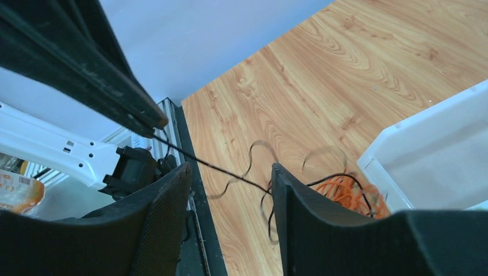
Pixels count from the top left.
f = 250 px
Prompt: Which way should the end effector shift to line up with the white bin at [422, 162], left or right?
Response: Right, I think.

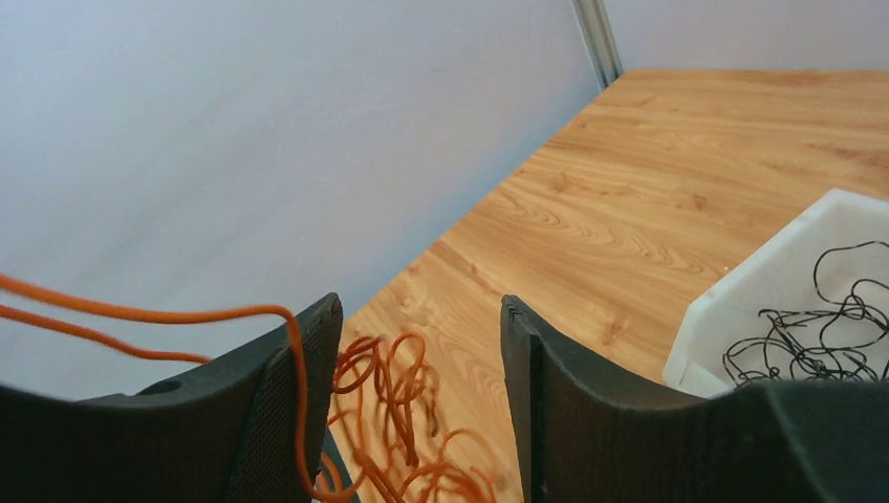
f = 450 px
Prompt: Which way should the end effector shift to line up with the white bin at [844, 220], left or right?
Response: Right, I think.

